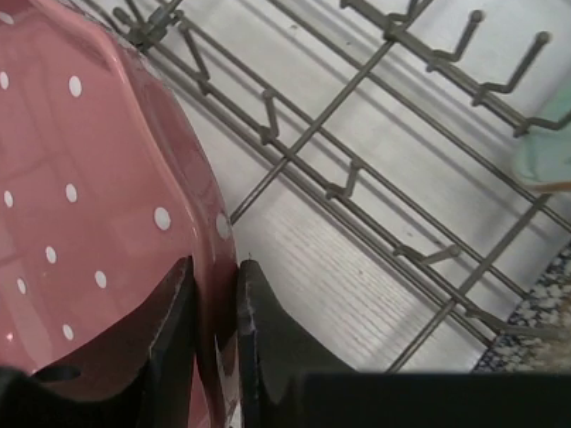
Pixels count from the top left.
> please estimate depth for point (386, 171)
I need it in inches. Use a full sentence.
Along the camera's viewing axis, point (386, 171) is 12.3 in out.
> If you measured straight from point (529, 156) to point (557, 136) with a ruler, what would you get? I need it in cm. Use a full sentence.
The distance separating point (529, 156) and point (557, 136) is roughly 1.7 cm.
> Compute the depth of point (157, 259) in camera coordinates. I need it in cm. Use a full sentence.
From the lens, point (157, 259) is about 15.6 cm away.
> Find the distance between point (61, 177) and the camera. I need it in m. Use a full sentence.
The distance between the lens and point (61, 177) is 0.177 m.
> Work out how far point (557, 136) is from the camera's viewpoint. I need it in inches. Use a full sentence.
Point (557, 136) lies at roughly 9.5 in from the camera.
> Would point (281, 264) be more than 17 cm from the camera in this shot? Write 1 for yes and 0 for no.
1
